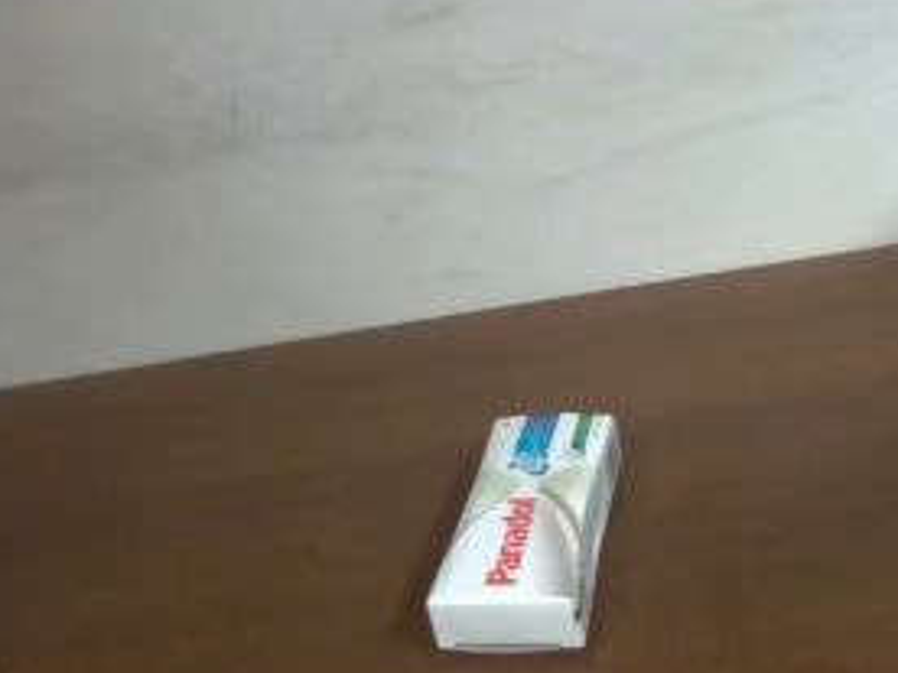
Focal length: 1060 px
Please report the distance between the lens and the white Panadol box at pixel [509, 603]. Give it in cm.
Approx. 35.0cm.
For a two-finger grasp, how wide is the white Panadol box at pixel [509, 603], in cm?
Approx. 5.0cm.
